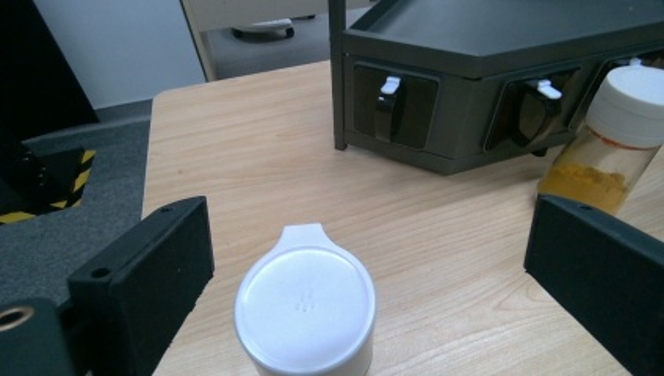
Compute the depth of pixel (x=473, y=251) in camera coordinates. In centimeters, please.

~28.1 cm

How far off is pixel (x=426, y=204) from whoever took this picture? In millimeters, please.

~318 mm

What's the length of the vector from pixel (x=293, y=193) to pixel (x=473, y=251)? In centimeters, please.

~17.1 cm

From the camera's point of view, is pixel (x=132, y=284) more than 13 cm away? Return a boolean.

False

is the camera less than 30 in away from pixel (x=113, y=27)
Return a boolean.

False

